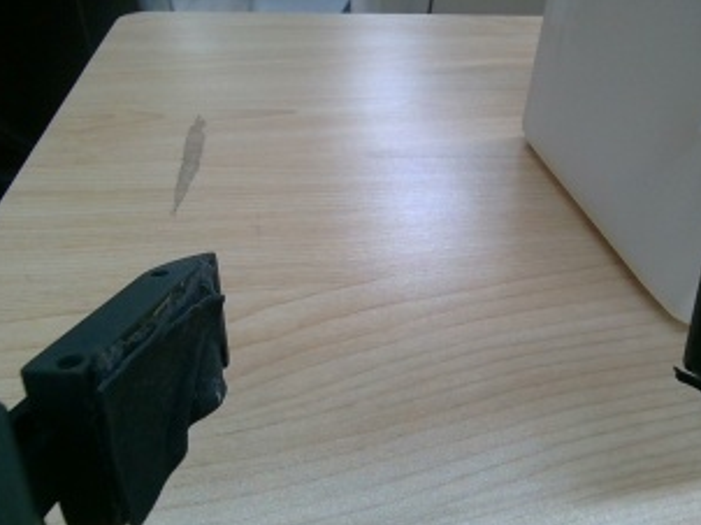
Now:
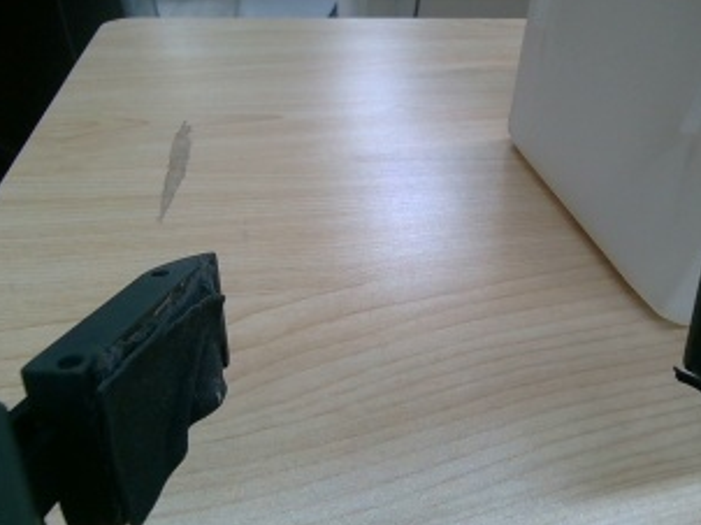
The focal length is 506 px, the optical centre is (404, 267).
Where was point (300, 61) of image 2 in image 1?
[314, 56]
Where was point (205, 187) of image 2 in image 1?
[218, 180]
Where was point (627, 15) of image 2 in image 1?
[647, 12]
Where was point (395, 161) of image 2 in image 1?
[408, 158]
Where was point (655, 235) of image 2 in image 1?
[671, 236]
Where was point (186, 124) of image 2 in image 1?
[201, 118]
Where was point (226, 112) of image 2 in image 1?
[240, 107]
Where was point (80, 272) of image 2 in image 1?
[94, 264]
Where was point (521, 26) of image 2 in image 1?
[537, 23]
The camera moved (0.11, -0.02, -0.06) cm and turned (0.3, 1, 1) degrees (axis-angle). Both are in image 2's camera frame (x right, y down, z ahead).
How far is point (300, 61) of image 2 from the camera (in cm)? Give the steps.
Match in image 1: (314, 56)
Lens distortion: small
With the camera's turn undone = (314, 56) rotated by (-0.3, -1, -1) degrees = (301, 60)
Disparity in x = 301 − 300 = 1 px, too small to triangulate
Estimated depth ≈ 36.0 cm
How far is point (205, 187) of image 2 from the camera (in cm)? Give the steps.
Match in image 1: (218, 180)
Lens distortion: small
With the camera's turn undone = (218, 180) rotated by (-0.3, -1, -1) degrees = (207, 186)
Disparity in x = 207 − 205 = 2 px, too small to triangulate
Estimated depth ≈ 23.2 cm
